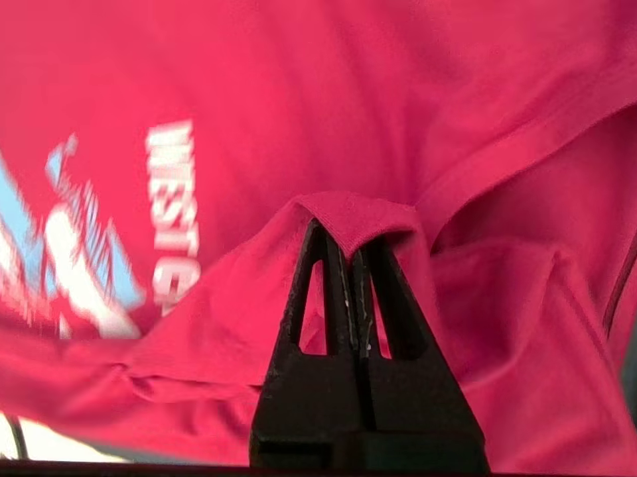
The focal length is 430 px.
Of pixel (182,328) and pixel (515,55), which sits deeper in the scene? pixel (182,328)
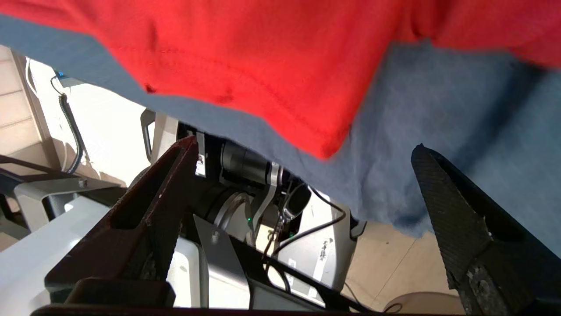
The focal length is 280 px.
Of pixel (108,157) and pixel (462,105), which sits deeper in the scene? pixel (108,157)
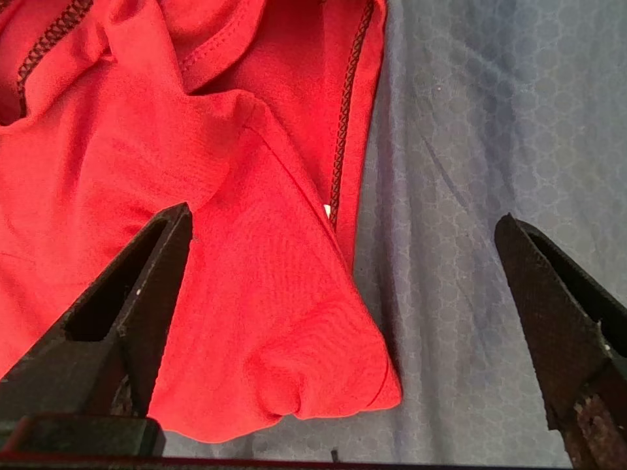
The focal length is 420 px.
Of pixel (137,344) and pixel (409,34), which sits deeper in the scene? pixel (409,34)
